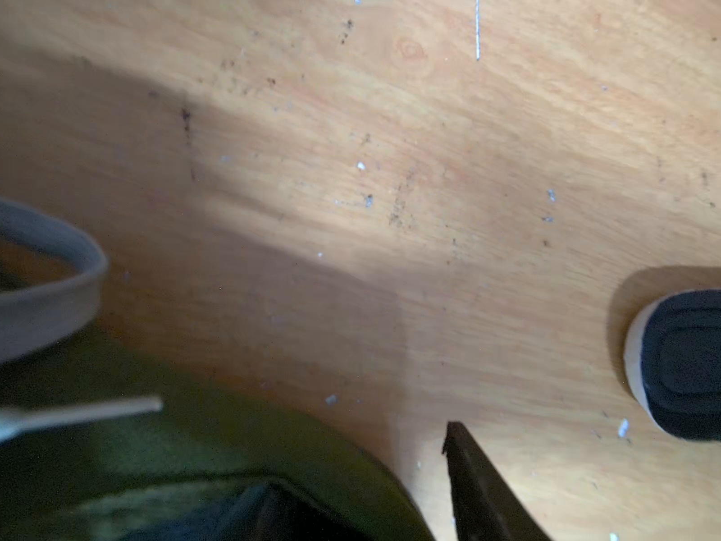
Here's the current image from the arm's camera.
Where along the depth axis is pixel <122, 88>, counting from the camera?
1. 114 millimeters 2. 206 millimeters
1. 114 millimeters
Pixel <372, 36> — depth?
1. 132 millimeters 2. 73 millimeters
1. 132 millimeters
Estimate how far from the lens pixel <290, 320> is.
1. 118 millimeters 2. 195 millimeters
1. 118 millimeters
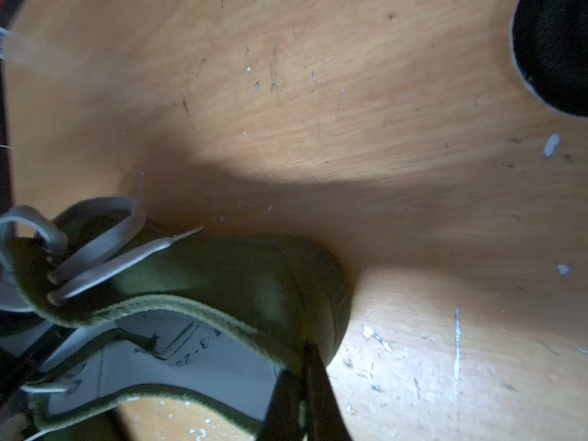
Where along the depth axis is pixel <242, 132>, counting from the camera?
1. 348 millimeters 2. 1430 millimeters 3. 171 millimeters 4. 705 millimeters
3. 171 millimeters
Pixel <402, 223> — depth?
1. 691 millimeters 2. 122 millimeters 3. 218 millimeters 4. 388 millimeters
2. 122 millimeters
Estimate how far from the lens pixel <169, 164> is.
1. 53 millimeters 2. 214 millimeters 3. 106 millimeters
2. 214 millimeters
